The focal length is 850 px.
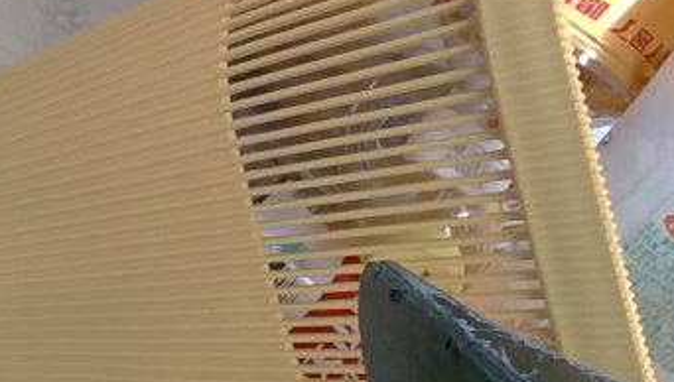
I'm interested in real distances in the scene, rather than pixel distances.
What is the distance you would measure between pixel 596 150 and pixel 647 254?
0.090ft

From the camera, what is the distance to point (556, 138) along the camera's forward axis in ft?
0.720

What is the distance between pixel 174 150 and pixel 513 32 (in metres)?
0.120

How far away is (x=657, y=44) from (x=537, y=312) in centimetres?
7.4

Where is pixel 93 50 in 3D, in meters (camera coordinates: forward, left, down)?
(0.316, 0.094, -0.055)

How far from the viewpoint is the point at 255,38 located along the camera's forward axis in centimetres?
27.1

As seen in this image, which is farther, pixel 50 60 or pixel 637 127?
pixel 50 60

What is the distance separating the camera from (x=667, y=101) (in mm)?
215

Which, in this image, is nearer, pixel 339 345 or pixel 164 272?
pixel 339 345

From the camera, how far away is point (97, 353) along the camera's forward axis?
0.326 m

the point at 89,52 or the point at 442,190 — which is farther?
the point at 89,52

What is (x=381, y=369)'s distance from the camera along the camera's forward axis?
0.140 meters

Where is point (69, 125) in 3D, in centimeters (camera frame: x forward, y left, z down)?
(31.1, 10.2, -2.5)

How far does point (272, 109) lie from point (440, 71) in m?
0.055

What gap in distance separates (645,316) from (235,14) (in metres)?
0.148

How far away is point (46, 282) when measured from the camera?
1.077 ft

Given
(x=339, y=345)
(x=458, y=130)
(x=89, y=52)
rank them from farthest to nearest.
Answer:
(x=89, y=52) > (x=339, y=345) > (x=458, y=130)

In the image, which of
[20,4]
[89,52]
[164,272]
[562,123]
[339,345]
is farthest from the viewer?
[20,4]

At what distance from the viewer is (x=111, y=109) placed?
29.9 centimetres

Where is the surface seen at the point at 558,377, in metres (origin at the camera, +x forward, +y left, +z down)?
(0.100, -0.023, 0.020)

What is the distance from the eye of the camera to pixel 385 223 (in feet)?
0.840

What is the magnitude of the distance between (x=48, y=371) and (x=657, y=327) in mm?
233

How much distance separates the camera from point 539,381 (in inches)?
3.87
